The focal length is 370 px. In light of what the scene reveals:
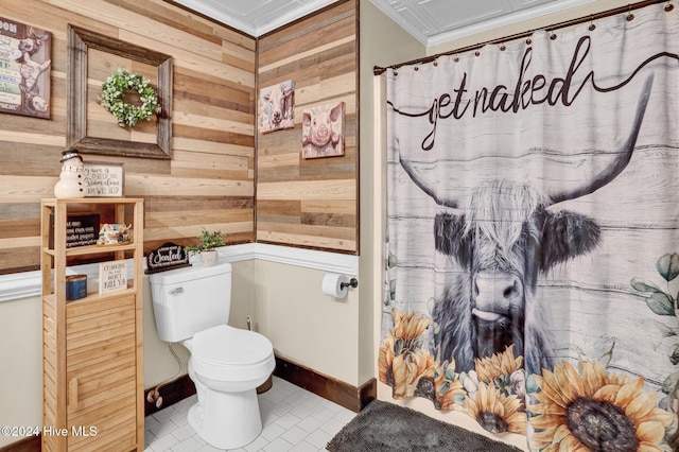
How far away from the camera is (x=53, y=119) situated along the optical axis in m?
1.76

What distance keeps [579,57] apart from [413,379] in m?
1.78

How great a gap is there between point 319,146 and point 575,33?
1348 millimetres

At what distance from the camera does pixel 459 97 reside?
1.93m

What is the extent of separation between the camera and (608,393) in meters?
1.59

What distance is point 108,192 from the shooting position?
1938 mm

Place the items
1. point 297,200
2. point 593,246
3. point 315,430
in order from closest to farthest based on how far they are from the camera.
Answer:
point 593,246 < point 315,430 < point 297,200

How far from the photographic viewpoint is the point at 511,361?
5.96ft

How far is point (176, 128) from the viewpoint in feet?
7.30

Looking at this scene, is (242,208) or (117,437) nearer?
(117,437)

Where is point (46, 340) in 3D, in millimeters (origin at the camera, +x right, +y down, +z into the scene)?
(-1330, 517, 1696)

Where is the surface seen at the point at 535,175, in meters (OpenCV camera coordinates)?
(0.90, -0.23, 1.71)

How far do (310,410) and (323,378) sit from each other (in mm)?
193

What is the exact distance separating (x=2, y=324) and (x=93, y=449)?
2.24 feet

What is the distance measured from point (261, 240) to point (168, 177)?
0.74 metres

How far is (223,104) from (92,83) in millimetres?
748

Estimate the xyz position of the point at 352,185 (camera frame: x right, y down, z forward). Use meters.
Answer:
(0.08, -0.23, 2.12)

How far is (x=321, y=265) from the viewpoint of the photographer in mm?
2273

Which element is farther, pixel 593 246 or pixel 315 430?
pixel 315 430

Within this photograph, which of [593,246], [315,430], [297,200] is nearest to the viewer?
[593,246]

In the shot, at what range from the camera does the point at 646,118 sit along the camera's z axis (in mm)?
1489

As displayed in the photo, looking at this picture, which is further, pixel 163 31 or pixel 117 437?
pixel 163 31

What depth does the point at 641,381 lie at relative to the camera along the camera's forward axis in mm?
1534
